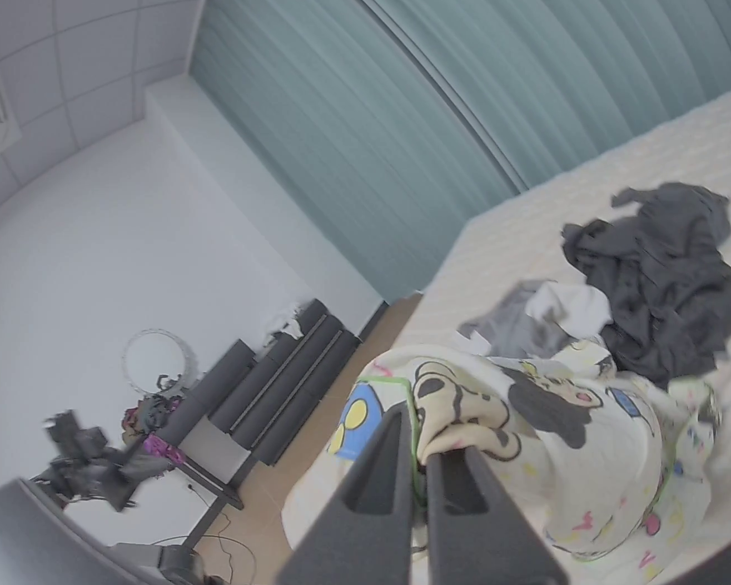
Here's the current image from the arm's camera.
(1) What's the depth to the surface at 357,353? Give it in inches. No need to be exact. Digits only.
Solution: 93
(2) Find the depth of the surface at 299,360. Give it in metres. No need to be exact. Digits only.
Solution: 2.13
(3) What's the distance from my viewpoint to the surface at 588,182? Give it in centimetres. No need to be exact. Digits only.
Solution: 73
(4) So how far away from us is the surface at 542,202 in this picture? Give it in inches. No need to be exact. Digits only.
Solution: 35
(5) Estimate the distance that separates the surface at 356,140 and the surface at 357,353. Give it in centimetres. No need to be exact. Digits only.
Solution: 160
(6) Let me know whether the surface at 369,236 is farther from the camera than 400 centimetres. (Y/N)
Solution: N
